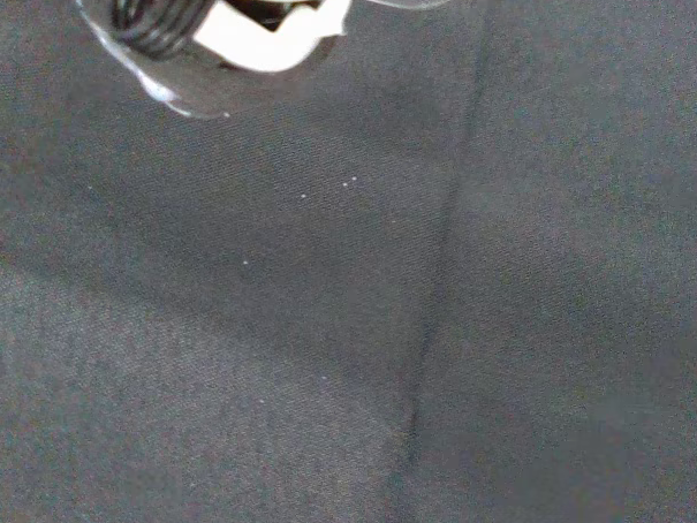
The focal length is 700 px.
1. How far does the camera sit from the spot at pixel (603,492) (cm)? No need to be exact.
20 centimetres
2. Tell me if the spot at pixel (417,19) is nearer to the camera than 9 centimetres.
no
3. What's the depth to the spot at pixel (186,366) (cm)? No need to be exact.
18 centimetres
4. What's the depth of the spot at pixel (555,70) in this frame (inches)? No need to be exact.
9 inches
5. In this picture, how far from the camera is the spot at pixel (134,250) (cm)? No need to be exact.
18 centimetres
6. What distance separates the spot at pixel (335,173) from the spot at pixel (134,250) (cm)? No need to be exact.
6 centimetres
